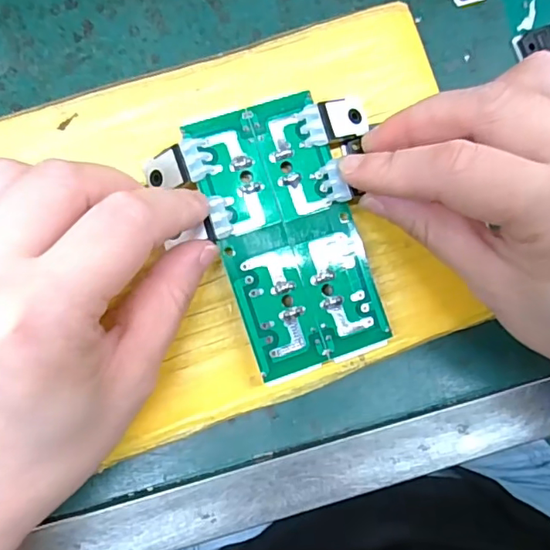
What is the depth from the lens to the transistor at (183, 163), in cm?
20.4
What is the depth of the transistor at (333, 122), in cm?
20.9
